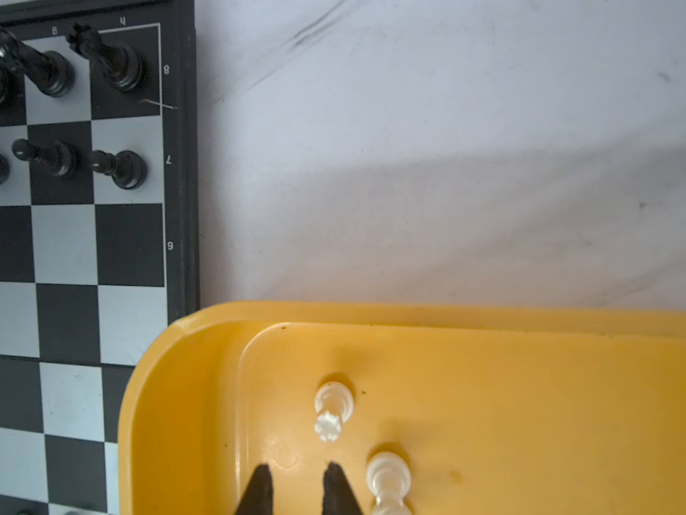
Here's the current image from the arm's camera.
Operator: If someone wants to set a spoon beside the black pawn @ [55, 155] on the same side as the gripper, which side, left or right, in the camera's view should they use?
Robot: right
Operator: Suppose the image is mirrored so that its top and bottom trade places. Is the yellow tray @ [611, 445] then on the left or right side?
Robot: right
